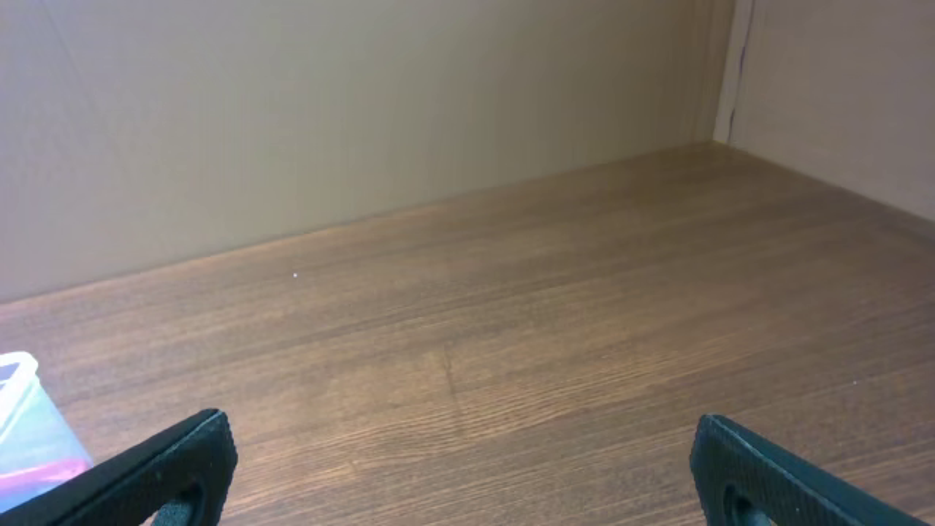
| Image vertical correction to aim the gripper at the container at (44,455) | Down |
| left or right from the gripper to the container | Left |
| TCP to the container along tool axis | 13.6 cm |
